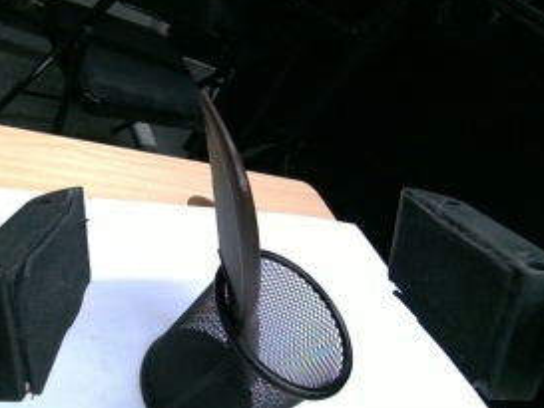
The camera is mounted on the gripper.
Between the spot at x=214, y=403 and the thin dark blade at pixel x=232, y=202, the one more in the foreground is the thin dark blade at pixel x=232, y=202.
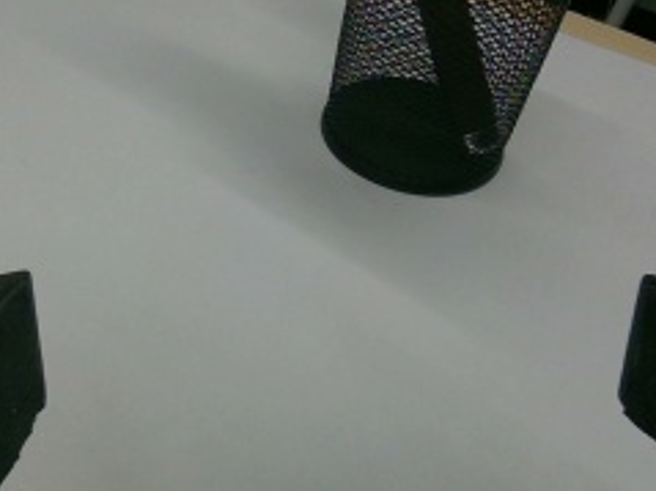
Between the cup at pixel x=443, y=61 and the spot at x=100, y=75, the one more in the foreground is the cup at pixel x=443, y=61.
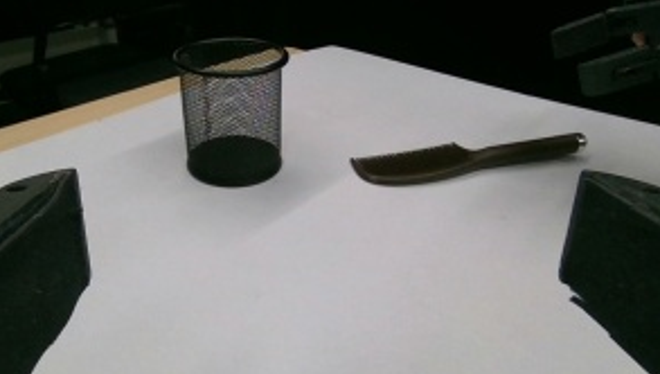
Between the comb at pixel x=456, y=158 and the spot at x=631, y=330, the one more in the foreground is the spot at x=631, y=330.
